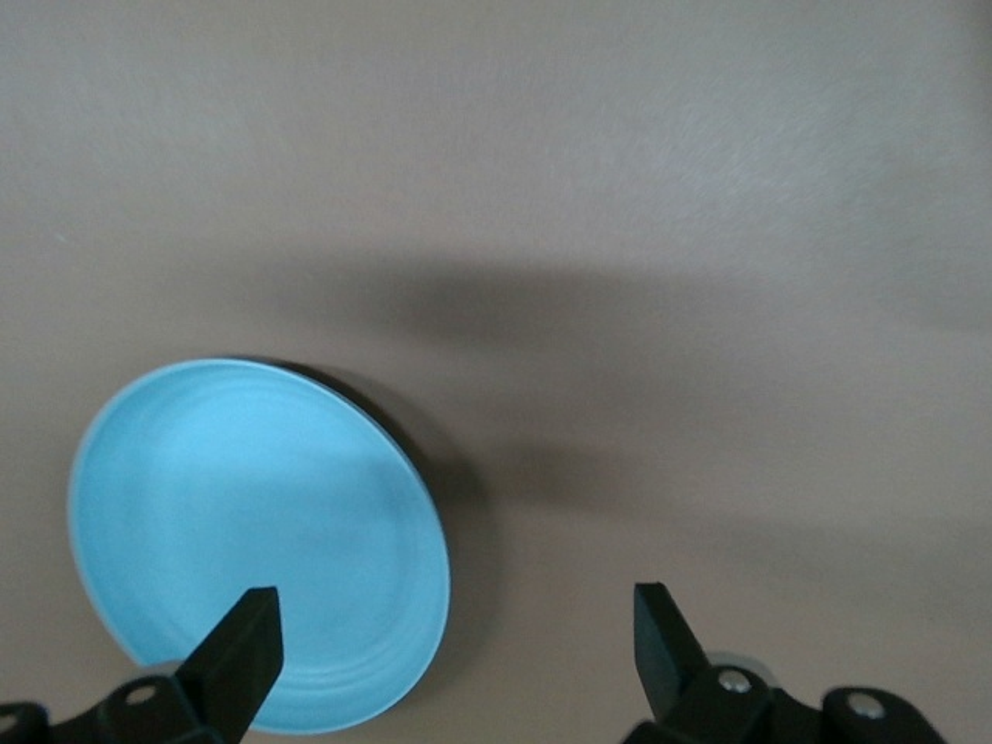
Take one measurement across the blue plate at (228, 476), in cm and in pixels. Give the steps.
True span ≈ 20.6 cm
Edges: (82, 444), (441, 637)
Span in pixels = sqrt((441 - 82)^2 + (637 - 444)^2) = 408 px
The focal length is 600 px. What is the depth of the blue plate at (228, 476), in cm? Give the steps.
Distance from the camera = focal length * true span / span in pixels = 600 * 20.6 / 408 = 30.3 cm
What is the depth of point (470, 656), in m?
0.311
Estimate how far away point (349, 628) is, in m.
0.317
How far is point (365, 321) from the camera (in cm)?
27.9
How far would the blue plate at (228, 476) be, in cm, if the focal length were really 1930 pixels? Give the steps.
Distance from the camera = focal length * true span / span in pixels = 1930 * 20.6 / 408 = 97.4 cm
